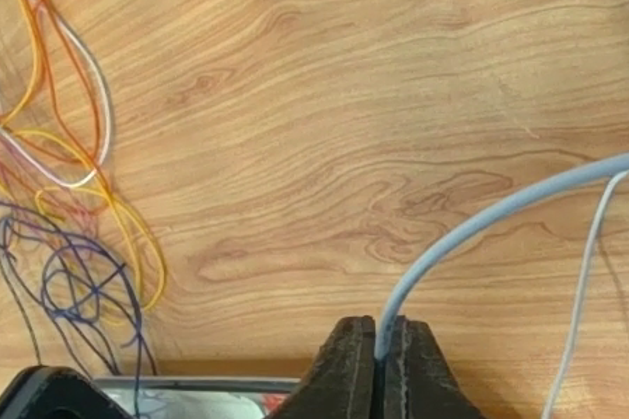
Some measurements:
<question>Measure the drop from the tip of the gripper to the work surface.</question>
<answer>Approx. 0.136 m</answer>
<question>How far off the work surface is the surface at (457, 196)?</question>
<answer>Approx. 0.000 m</answer>
